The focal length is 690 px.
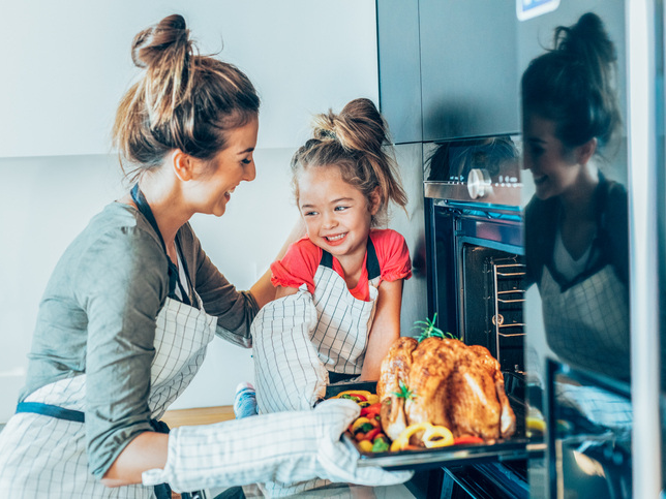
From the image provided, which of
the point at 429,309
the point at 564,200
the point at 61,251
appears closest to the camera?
the point at 564,200

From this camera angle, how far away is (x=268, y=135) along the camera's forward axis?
5.74ft

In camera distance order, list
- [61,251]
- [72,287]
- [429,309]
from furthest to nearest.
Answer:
[61,251]
[429,309]
[72,287]

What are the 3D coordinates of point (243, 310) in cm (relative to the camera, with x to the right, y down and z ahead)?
(-20, 14, 156)

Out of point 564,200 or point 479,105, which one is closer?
point 564,200

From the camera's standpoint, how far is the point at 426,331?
3.68 ft

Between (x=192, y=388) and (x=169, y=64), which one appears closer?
(x=169, y=64)

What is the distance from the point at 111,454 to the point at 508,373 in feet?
2.17

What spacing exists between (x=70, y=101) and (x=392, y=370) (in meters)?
1.06

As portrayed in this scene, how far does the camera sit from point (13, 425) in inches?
43.7

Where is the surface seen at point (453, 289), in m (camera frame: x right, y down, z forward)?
(0.25, 0.09, 1.45)

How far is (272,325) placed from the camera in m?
1.36

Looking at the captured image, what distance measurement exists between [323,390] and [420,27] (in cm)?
80

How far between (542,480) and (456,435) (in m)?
0.13

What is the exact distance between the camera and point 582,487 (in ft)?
2.65

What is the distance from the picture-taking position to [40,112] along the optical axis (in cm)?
163

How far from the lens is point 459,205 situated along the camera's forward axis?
1325mm

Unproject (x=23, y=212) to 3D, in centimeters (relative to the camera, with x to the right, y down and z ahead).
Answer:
(-86, -10, 191)

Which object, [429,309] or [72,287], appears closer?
[72,287]

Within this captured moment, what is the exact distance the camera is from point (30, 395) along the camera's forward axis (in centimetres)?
114

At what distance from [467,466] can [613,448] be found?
0.61m

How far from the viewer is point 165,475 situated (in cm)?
93

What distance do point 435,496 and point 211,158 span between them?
0.80 meters
